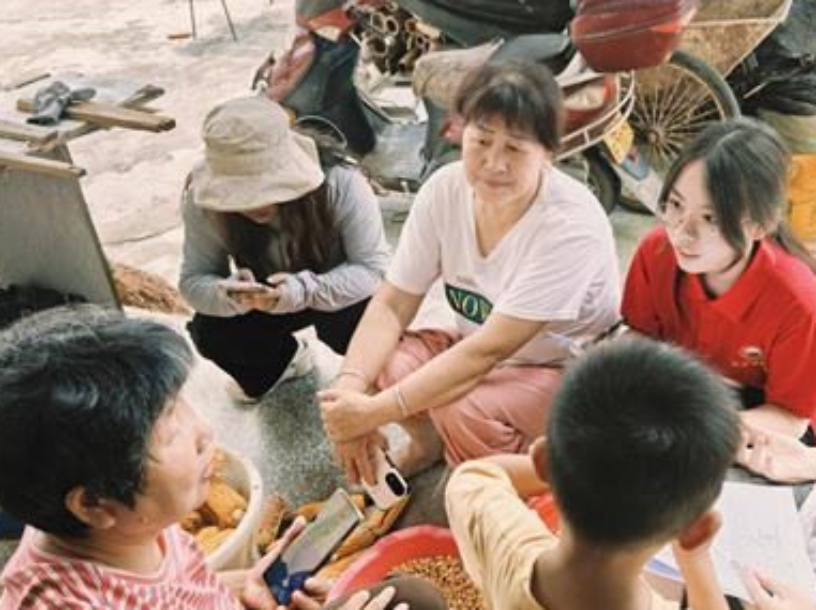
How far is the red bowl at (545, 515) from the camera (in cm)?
175.5
